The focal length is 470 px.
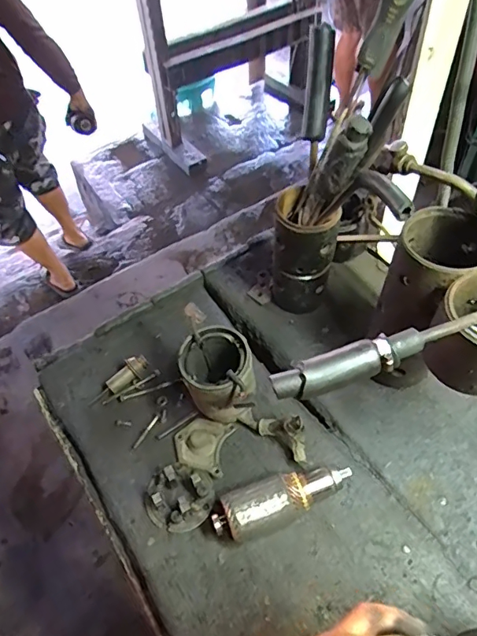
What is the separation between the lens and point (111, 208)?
107.44 inches

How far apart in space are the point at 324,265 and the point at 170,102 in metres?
2.412

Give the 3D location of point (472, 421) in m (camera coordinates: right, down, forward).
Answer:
(0.290, 0.128, 0.588)

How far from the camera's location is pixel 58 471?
151.8 cm

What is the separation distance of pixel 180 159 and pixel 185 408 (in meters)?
2.389

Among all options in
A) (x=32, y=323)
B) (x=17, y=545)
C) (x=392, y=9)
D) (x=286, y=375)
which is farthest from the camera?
(x=32, y=323)

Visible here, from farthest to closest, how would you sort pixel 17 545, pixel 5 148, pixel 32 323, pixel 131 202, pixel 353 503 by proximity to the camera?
1. pixel 131 202
2. pixel 32 323
3. pixel 5 148
4. pixel 17 545
5. pixel 353 503

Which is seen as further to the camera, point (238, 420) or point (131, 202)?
point (131, 202)

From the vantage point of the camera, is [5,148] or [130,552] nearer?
[130,552]

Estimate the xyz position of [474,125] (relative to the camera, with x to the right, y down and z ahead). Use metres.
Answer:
(0.919, -0.751, 1.848)

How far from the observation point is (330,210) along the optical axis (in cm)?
53.7

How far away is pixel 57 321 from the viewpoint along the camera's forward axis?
197.1 cm

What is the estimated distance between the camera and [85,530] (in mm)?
1487

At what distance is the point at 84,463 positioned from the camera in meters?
0.611

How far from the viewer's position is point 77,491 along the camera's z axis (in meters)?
1.516

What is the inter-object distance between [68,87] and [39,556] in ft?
4.687

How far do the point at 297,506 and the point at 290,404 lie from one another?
14.2 centimetres

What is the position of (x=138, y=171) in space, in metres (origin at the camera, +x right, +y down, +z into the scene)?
(-0.590, -0.865, 2.808)

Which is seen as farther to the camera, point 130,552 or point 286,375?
point 130,552

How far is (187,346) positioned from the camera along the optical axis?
21.88 inches

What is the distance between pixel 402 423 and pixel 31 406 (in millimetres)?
1377

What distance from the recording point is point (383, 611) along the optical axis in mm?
317

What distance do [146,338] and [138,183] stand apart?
2185 mm
